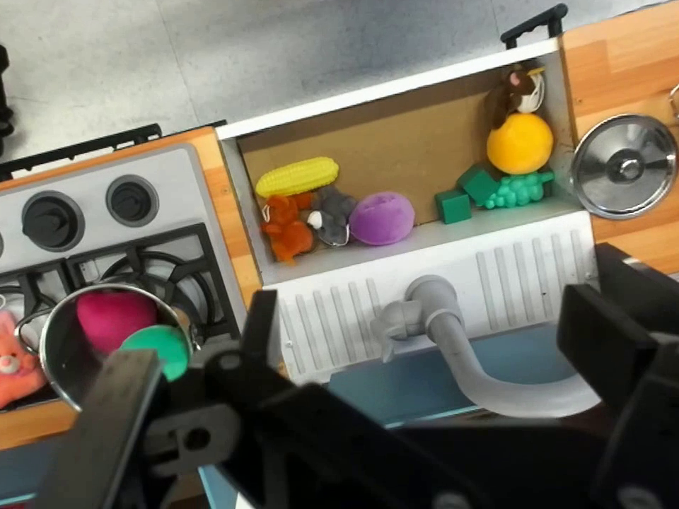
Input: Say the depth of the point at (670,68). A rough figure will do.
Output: 461 millimeters
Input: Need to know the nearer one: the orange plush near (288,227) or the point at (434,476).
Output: the point at (434,476)
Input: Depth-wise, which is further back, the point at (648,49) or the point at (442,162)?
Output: the point at (442,162)
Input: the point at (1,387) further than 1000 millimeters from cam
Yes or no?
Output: no
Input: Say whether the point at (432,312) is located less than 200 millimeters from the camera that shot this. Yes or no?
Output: no
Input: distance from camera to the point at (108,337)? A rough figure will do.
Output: 443 millimeters
